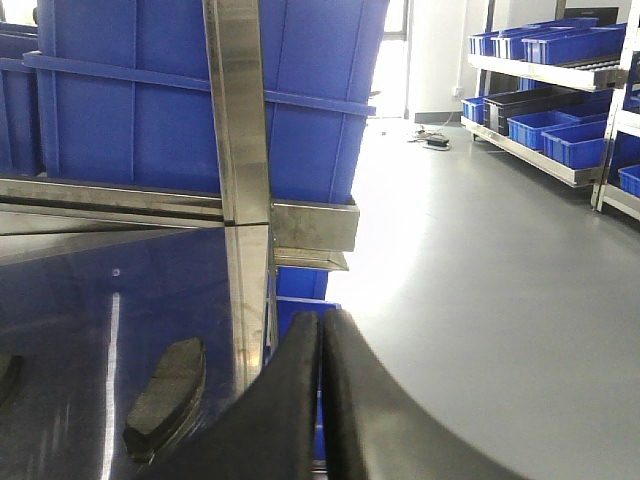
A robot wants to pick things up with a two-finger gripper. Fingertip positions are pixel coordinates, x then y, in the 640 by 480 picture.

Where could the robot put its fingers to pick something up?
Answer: [[137, 392], [216, 396]]

